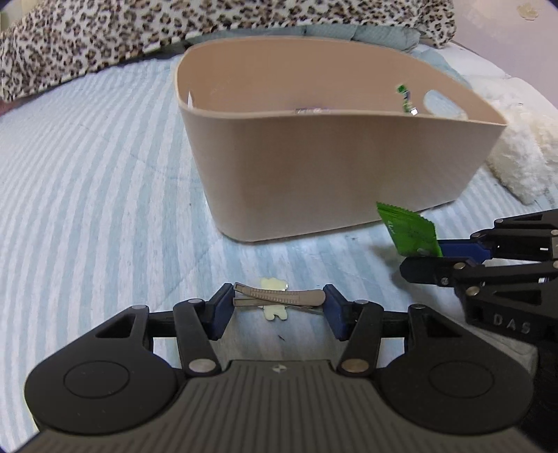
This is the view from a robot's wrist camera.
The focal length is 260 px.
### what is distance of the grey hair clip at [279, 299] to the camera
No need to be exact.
7 inches

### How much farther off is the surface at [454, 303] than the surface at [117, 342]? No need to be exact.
5 inches

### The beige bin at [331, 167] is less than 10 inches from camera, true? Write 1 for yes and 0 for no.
1

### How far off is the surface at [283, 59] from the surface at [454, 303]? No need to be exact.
12 inches

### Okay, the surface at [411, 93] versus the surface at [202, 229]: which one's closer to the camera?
the surface at [202, 229]

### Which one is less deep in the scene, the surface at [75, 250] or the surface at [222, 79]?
the surface at [75, 250]

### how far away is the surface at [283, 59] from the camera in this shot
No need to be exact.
10 inches

